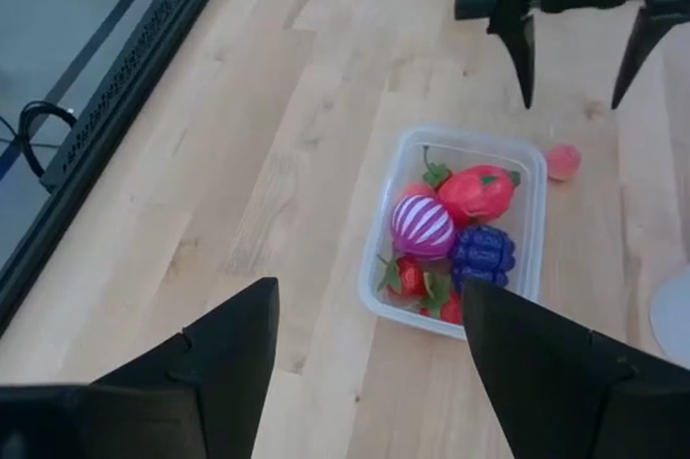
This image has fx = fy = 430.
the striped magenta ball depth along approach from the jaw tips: 20.9 centimeters
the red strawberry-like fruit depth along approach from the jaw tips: 23.2 centimeters
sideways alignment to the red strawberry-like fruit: Right: 10.5 centimeters
